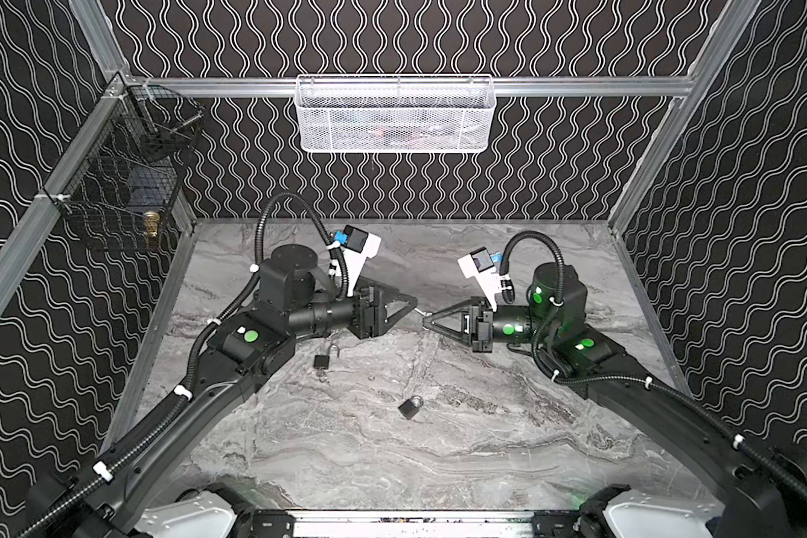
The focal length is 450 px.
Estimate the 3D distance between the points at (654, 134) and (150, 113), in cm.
115.0
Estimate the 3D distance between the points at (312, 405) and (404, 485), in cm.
23.4
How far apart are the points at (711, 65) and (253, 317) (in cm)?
99.5
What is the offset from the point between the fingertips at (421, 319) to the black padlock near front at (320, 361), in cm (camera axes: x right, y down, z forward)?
-19.1, 12.0, 26.3
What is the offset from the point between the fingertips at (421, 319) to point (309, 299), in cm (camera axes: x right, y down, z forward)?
-15.4, -3.9, -12.7
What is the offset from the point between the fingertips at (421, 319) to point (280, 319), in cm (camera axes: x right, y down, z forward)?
-18.4, -1.7, -15.3
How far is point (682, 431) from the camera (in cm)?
47.5
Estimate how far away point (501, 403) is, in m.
0.912
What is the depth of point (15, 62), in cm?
66.2
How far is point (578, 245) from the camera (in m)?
1.177
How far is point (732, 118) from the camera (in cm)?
85.6
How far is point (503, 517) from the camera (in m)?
0.792
